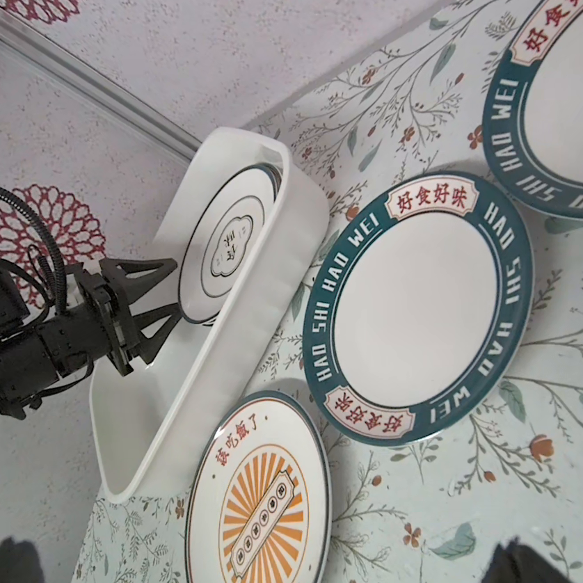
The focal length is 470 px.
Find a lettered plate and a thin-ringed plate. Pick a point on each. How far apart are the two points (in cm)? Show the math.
Lettered plate: pixel (424, 280), depth: about 32.1 cm
Thin-ringed plate: pixel (257, 521), depth: about 36.8 cm
Gap across the image: about 21.1 cm
Depth gap = 36.8 - 32.1 = 4.7 cm
Straight-line distance = sqrt(gap across the image^2 + depth gap^2) = sqrt(21.1^2 + 4.7^2) = 21.6 cm
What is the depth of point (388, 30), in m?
0.474
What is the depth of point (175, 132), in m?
0.779
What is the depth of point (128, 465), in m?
0.488
